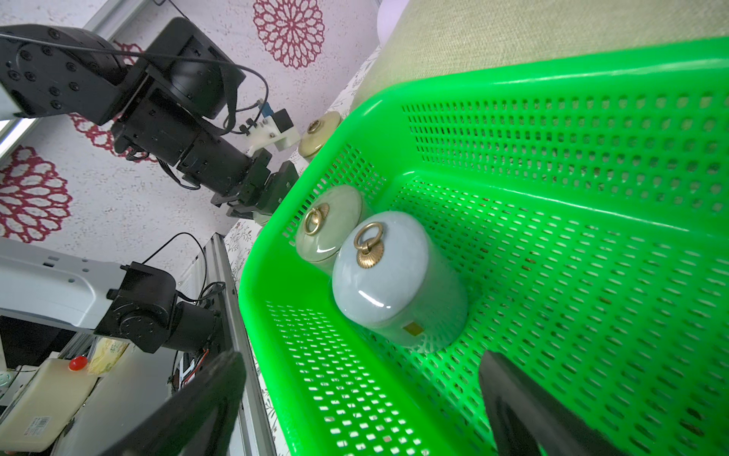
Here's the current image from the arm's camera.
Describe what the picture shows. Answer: A tilted close-up view shows a bright green perforated plastic basket holding two lidded canisters with gold ring handles, with black and white robot arms to the left and a pale surface with red lacy patterns behind.
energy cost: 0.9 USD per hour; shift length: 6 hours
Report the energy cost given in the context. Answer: The energy cost is 0.9 USD per hour.
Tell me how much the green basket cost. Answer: Can't tell from the photo.
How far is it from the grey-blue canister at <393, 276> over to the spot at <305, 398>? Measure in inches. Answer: Straight line: 3.5 inches.
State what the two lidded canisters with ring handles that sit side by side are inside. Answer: They are inside the green plastic basket.
